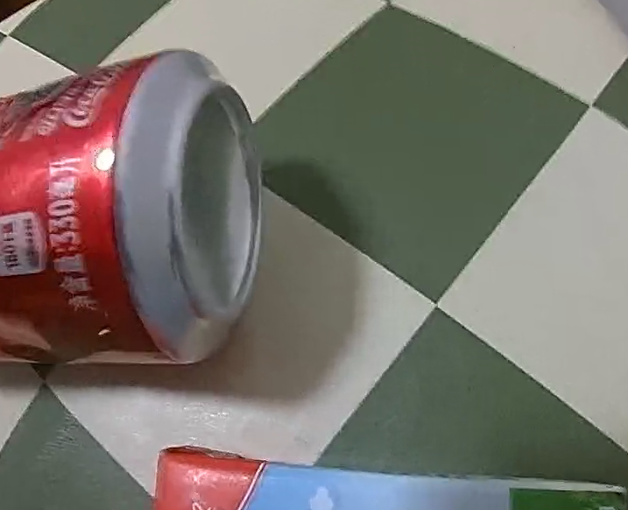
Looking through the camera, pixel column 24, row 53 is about 19.3 centimeters away.
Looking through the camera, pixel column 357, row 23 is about 16.1 centimeters away.
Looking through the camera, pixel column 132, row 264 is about 8.0 centimeters away.
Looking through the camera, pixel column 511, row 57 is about 14.8 centimeters away.
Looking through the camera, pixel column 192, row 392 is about 12.4 centimeters away.
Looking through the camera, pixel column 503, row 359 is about 11.4 centimeters away.
